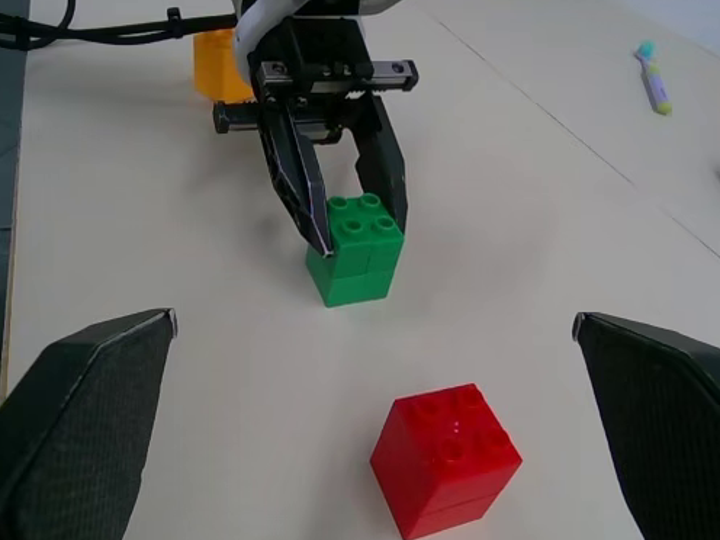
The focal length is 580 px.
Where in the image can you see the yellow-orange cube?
(218, 66)

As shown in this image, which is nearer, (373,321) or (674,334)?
(674,334)

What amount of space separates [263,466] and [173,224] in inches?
5.25

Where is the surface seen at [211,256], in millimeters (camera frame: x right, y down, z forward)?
(-68, -6, 263)

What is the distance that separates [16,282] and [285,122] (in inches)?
5.10

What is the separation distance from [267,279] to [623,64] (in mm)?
540

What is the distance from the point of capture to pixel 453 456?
0.17 metres

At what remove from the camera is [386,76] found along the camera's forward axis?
27.1 cm

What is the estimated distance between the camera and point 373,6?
0.783 ft

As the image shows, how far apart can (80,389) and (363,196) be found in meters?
0.19

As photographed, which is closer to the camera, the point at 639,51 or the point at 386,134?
the point at 386,134

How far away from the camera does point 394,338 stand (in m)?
0.25

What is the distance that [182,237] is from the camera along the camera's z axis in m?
0.27

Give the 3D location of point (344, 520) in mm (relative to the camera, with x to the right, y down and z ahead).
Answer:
(-5, 81, 184)

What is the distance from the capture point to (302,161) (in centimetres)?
24.0

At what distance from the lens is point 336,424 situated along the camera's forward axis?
0.693ft

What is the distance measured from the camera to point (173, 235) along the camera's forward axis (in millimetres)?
268

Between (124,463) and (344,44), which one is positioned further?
(344,44)
